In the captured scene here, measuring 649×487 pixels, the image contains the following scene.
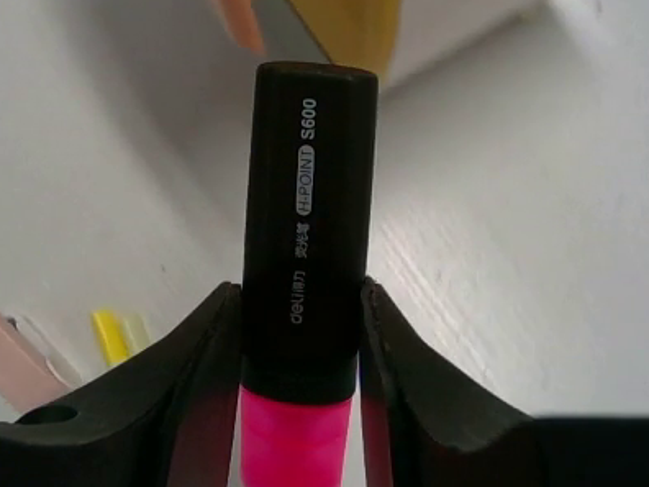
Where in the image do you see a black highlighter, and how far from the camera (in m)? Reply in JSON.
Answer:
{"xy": [305, 220], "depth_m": 0.132}

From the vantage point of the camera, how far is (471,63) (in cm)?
38.5

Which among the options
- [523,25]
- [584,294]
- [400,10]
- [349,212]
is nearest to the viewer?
[349,212]

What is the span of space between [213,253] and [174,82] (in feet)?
0.353

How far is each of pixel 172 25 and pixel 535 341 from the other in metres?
0.283

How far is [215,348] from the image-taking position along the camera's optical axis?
0.105 meters

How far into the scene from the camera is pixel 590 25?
0.390m

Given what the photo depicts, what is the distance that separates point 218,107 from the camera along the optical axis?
1.242ft

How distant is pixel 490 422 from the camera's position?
0.241 feet

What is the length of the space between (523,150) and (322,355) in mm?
275

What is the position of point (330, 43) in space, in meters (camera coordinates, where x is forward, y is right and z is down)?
(0.273, 0.002, -0.086)

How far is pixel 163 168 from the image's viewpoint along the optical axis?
37.0cm

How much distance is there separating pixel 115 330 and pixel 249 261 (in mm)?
232

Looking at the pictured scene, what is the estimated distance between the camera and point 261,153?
13.2 centimetres

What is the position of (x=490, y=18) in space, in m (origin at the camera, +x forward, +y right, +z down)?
(0.284, 0.074, -0.101)

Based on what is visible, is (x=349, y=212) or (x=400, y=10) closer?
(x=349, y=212)

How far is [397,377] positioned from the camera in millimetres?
91

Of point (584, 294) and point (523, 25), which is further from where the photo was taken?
point (523, 25)
